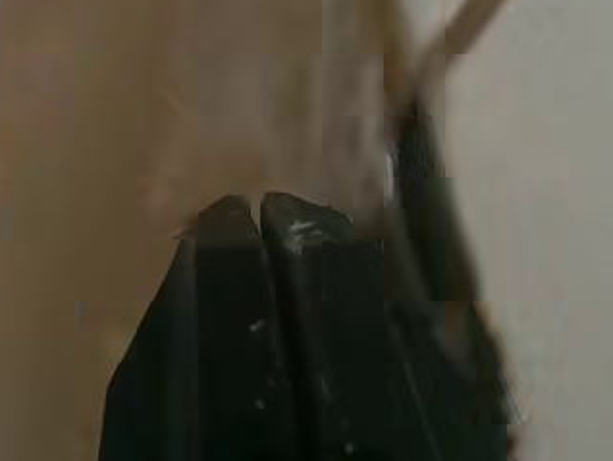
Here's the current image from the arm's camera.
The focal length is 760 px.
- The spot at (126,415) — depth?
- about 2.6 inches
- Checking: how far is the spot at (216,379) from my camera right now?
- about 2.5 inches
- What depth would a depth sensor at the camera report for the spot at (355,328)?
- about 2.7 inches
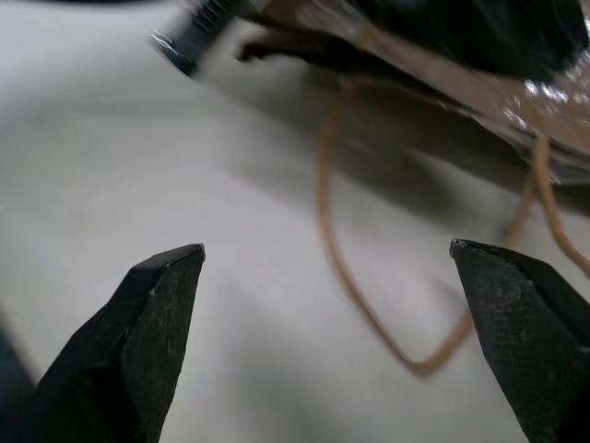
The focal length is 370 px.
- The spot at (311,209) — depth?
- about 6.3 inches
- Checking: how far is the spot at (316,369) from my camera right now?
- about 4.6 inches
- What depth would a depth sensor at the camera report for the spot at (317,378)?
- about 4.5 inches
